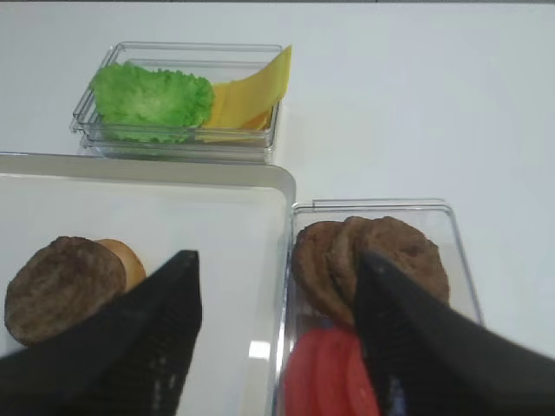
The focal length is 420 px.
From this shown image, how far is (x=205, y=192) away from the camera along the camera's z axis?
0.432 m

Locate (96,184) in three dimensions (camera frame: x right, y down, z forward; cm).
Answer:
(-19.2, -1.1, 44.7)

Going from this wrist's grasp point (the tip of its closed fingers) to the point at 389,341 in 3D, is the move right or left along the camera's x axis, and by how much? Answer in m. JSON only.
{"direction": "right", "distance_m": 0.024}

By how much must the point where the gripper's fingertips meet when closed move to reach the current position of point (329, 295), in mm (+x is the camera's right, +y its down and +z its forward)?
(37, 48, 187)

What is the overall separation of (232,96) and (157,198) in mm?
138

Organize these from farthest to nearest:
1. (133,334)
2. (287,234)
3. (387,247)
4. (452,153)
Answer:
(452,153)
(287,234)
(387,247)
(133,334)

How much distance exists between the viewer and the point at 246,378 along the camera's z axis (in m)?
0.325

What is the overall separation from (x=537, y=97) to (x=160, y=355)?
0.529 metres

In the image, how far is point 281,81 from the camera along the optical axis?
1.327 ft

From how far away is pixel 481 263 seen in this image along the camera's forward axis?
0.369 metres

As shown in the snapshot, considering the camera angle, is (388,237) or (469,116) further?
(469,116)

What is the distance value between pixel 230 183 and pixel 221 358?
0.172m

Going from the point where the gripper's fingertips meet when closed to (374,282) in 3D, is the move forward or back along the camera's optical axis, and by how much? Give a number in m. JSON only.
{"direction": "back", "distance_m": 0.023}

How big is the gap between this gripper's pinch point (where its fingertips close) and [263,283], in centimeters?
25.3

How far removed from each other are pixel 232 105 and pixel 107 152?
138 mm

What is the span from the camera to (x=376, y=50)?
555 mm

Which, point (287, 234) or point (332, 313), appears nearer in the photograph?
point (332, 313)

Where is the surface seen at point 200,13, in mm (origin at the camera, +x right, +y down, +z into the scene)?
(-117, -269, 630)

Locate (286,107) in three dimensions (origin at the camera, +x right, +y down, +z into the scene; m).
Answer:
(0.008, -0.104, 0.502)

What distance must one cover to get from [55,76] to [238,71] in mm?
245

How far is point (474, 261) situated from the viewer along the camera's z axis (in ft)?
1.218

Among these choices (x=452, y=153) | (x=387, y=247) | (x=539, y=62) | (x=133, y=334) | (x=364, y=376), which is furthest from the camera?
(x=539, y=62)

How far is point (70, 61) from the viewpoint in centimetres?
57.7

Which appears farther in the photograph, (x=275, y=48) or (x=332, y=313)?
(x=275, y=48)

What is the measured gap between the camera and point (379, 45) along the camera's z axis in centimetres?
56.1

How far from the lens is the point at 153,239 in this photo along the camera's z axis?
0.403 meters

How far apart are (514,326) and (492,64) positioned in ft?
1.088
